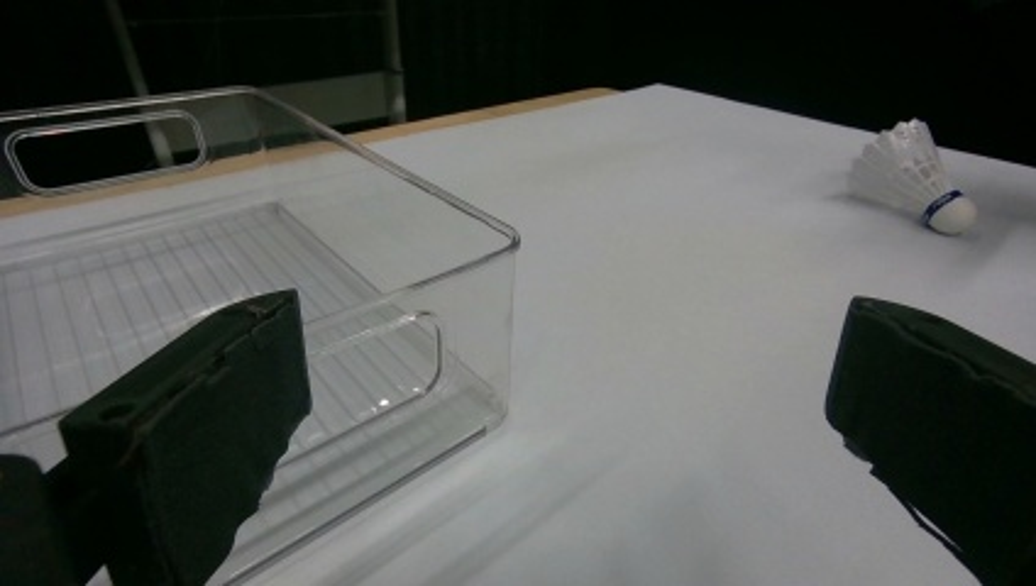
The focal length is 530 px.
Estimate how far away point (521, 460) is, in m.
0.19
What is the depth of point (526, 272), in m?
0.30
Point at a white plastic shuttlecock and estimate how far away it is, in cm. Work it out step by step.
Location: (897, 177)
Edges: (877, 137), (931, 227)
Apparent span = sqrt((931 - 877)**2 + (227 - 137)**2) = 105 px
Physical span ~ 7.3 cm
Depth = focal length * physical span / apparent span = 530 * 7.3 / 105 = 36.8 cm
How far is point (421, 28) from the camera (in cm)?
194.8
